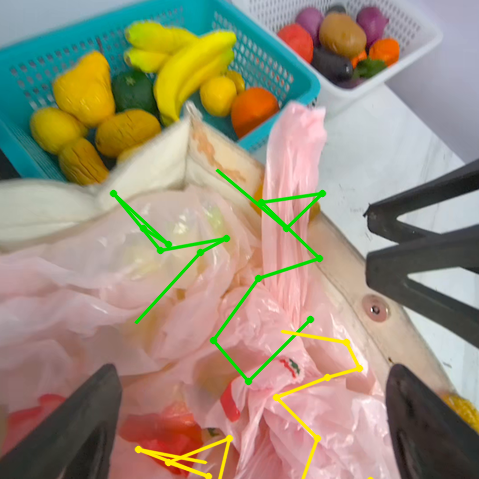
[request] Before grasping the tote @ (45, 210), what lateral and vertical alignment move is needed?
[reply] The gripper is lined up with the tote @ (45, 210) once it moves 10.2 cm left and 2.3 cm up.
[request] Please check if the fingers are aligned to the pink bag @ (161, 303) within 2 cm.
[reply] Nope
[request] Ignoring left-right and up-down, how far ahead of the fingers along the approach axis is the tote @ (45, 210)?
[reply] Looking down the gripper's axis, the fingertips are behind the tote @ (45, 210) by 7.2 cm.
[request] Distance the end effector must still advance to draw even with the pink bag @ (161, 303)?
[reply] Only counting the approach direction, the pink bag @ (161, 303) is forward of the fingertip plane by 6.3 cm.
